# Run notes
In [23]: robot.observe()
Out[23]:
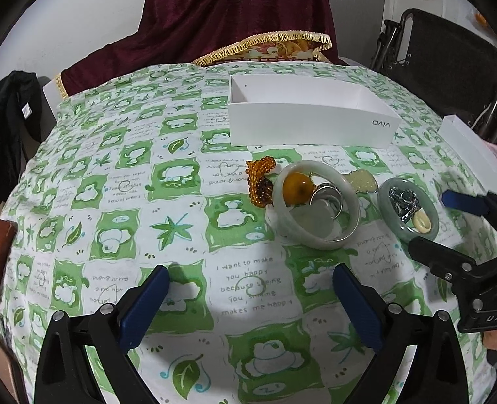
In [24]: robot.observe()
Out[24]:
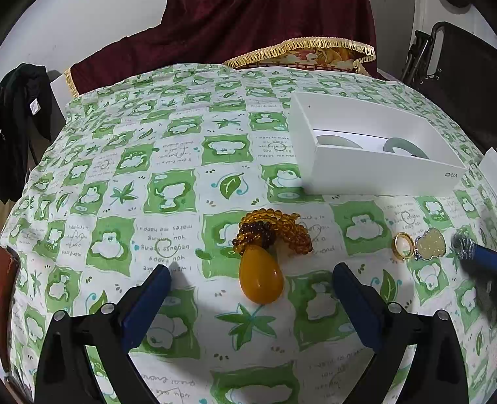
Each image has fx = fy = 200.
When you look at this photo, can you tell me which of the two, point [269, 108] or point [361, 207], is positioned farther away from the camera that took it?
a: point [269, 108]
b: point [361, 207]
a
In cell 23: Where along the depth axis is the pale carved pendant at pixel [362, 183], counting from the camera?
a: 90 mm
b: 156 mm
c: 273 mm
b
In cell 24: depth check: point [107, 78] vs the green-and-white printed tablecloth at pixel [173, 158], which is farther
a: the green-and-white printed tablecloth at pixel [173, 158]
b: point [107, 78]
b
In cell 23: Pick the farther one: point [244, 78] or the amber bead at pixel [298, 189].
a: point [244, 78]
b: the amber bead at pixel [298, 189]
a
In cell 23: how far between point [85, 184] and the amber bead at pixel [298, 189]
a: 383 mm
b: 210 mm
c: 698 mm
b
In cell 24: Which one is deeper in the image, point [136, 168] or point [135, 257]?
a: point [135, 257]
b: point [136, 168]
b
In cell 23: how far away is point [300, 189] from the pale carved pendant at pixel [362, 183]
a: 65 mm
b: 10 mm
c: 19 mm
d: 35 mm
a
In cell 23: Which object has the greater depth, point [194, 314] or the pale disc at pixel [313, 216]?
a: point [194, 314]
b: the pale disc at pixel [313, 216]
b
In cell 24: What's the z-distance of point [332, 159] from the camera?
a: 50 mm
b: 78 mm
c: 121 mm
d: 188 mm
c
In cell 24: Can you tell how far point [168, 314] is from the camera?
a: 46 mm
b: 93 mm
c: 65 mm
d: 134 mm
b
